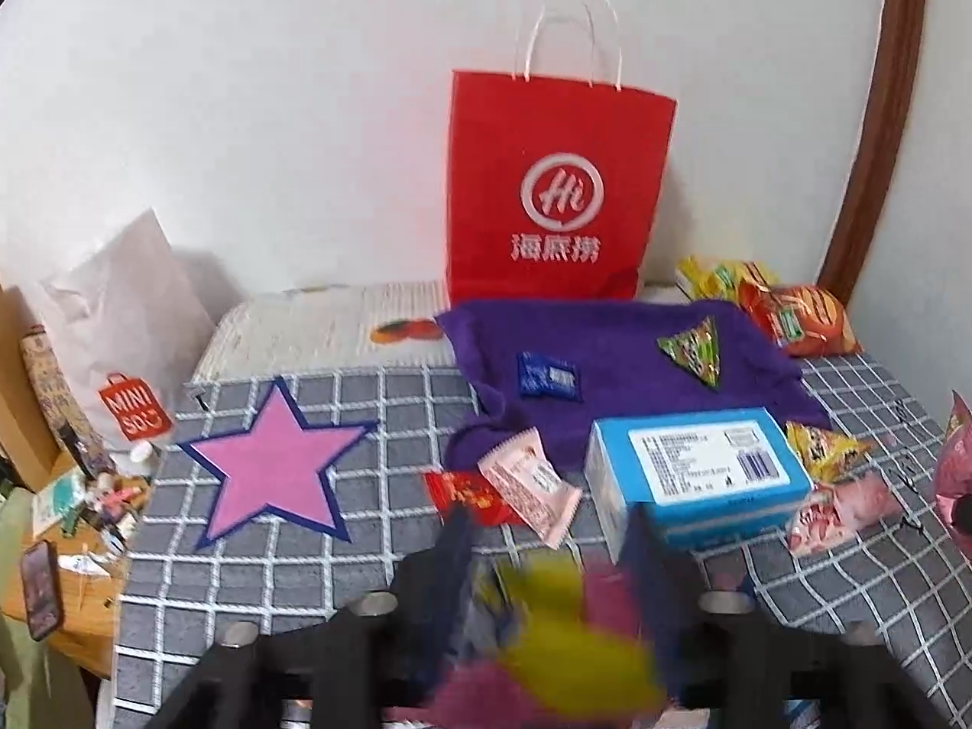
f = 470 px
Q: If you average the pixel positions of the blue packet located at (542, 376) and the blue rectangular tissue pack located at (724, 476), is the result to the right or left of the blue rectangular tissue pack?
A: left
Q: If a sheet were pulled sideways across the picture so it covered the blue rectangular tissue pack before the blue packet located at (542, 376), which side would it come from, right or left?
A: right
